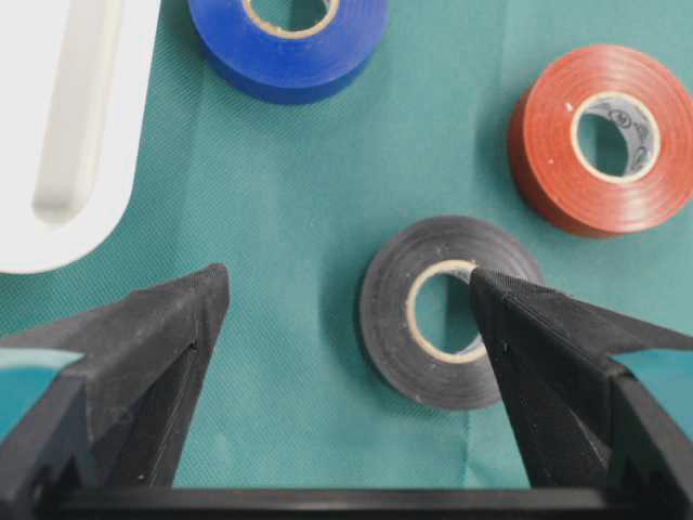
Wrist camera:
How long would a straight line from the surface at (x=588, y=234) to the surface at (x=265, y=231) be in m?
0.126 meters
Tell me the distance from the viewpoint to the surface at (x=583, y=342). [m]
0.110 meters
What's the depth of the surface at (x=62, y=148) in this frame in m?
0.250 meters
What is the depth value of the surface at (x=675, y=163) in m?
0.265 meters
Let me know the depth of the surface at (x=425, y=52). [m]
0.278 meters
